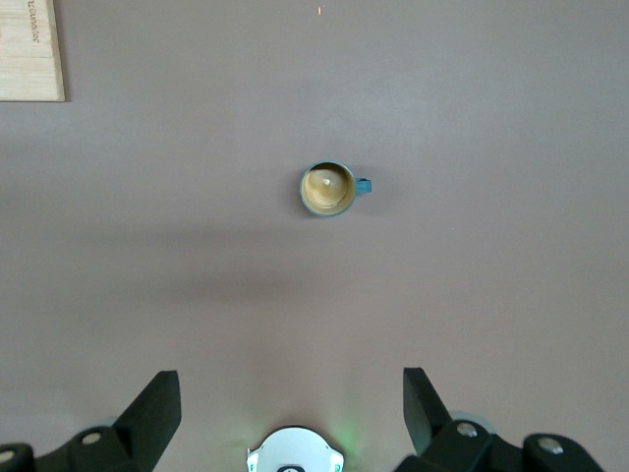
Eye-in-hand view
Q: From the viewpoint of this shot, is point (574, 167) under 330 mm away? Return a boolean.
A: False
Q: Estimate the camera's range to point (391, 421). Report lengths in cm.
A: 72.4 cm
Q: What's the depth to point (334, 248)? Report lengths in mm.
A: 658 mm
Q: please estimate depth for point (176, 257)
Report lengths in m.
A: 0.666 m
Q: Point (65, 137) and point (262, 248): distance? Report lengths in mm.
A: 376 mm
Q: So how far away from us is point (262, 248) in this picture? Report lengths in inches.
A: 26.0 in
